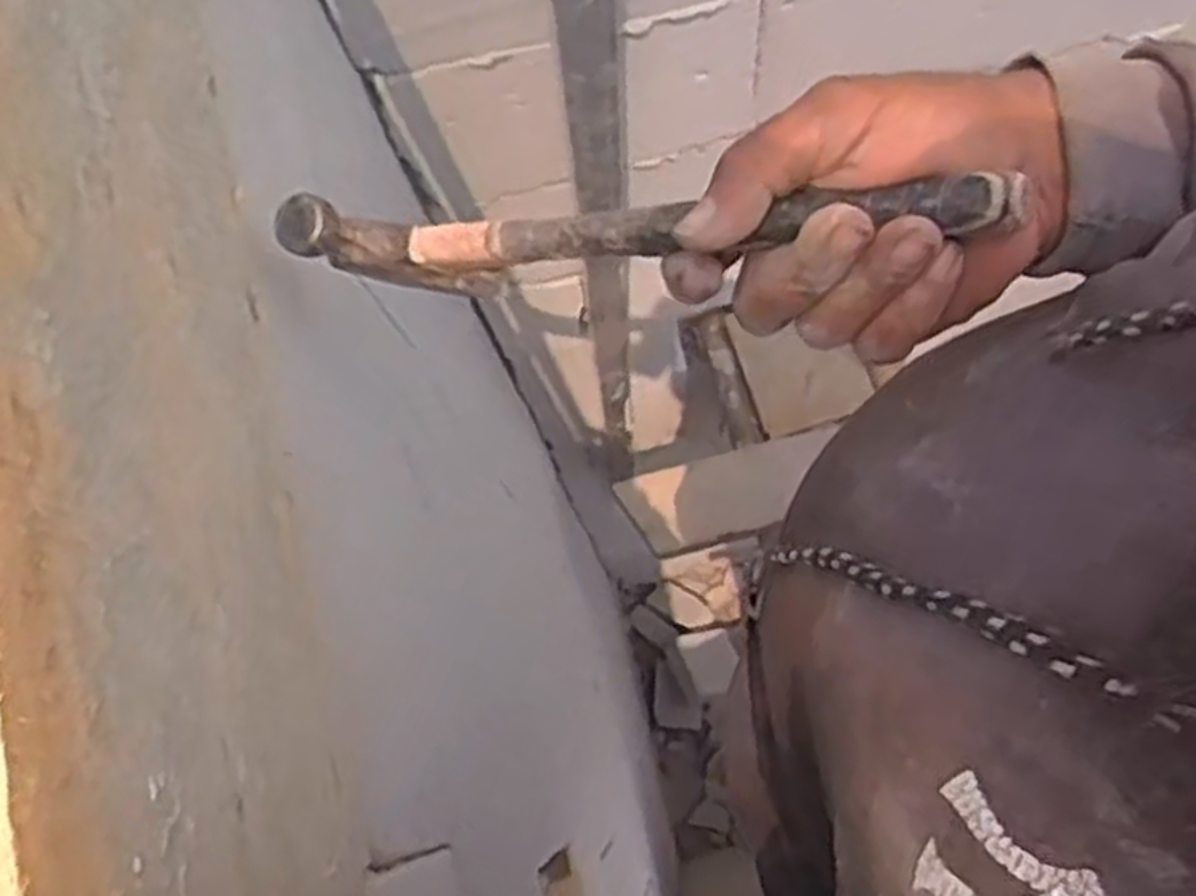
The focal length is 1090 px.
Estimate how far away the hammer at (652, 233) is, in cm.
40.3
